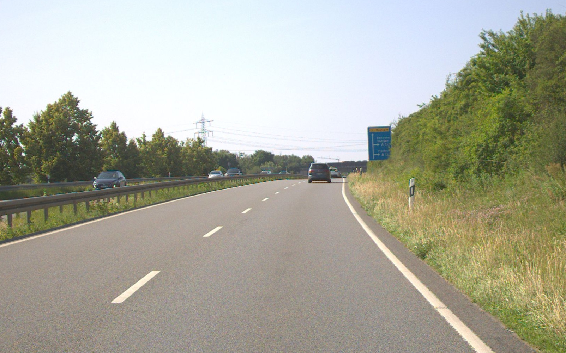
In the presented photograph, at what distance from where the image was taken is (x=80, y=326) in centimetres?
1139

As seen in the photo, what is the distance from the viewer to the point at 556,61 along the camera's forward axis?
116ft

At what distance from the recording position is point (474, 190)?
38.0 meters

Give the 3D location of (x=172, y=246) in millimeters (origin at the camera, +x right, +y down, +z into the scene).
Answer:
(-2031, 1286, 22251)

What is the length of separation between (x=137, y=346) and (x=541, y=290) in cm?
416

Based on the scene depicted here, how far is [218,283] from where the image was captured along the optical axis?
50.9ft

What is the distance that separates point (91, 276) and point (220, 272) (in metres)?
1.85

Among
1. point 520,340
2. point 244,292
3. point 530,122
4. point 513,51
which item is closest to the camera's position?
point 520,340

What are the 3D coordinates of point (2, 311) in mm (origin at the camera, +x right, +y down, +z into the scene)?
(-2941, 1407, 12728)

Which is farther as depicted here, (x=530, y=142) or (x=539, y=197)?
(x=530, y=142)

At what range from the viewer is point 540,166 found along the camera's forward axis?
34.6 meters

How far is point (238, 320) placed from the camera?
1196 cm

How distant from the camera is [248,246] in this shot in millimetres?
22576

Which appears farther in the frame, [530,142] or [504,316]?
[530,142]

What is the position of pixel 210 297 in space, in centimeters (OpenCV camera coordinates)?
(-84, 140, 1402)

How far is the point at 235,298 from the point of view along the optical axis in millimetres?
13983

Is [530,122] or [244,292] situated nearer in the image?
[244,292]

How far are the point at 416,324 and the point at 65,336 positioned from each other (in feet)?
11.0

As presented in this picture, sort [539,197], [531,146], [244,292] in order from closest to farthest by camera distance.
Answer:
[244,292], [539,197], [531,146]

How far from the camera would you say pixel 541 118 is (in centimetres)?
3523

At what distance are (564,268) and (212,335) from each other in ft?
13.0

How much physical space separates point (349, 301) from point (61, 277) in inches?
184

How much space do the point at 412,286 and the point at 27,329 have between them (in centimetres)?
576
